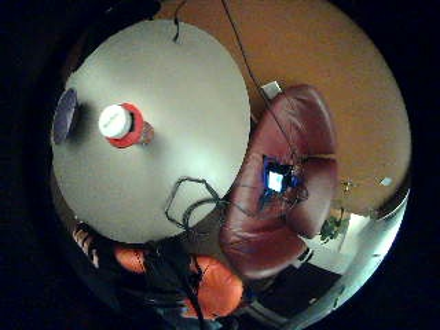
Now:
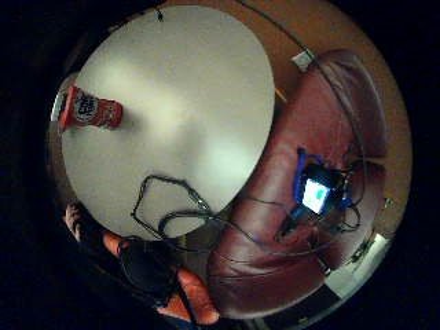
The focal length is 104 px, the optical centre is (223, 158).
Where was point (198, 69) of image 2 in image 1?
[209, 113]
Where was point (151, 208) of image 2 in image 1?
[179, 204]
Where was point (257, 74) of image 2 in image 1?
[239, 119]
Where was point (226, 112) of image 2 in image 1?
[224, 142]
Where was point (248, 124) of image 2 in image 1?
[234, 148]
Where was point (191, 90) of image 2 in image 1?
[206, 128]
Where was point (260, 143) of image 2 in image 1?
[239, 157]
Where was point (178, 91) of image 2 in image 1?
[198, 127]
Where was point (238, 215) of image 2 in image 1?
[231, 196]
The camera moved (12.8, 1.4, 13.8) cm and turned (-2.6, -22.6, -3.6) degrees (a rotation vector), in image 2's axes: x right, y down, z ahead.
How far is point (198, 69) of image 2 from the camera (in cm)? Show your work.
In image 1: (209, 113)
Lens distortion: too large to triangulate
Depth ~ 15.0 cm
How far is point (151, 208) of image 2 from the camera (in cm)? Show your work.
In image 1: (179, 204)
Lens distortion: too large to triangulate
Depth ~ 17.3 cm
